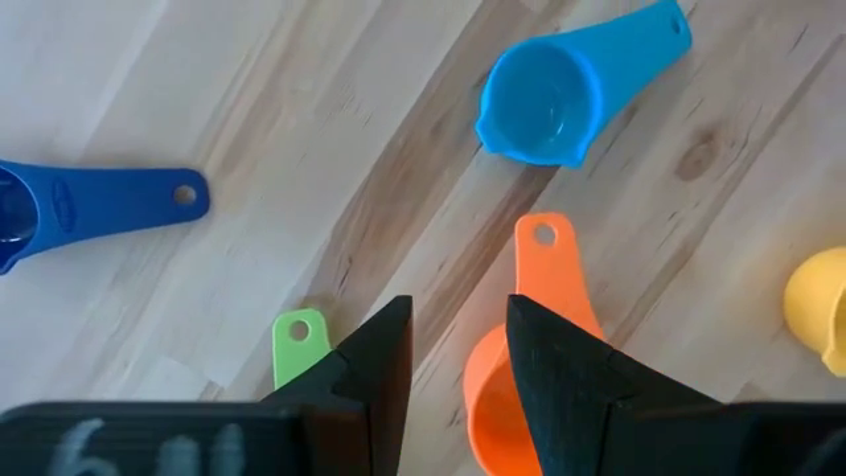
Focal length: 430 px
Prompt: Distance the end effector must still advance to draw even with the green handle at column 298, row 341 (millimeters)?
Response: Around 101 mm forward.

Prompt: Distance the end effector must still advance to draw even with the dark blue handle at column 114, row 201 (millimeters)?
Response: Around 115 mm forward.

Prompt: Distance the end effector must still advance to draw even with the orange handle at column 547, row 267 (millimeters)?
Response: Around 93 mm forward.

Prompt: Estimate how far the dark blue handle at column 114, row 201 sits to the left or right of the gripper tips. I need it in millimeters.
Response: About 171 mm to the left, I think.

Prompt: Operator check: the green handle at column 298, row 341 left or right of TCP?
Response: Hmm, left.

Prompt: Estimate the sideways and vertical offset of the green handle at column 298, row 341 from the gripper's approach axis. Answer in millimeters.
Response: In the tool frame, pointing the fingers straight at the green handle at column 298, row 341 calls for a shift of 79 mm to the left and 73 mm down.

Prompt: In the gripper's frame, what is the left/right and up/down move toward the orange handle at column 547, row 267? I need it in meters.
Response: It's 0.048 m to the right and 0.027 m down in the gripper's frame.

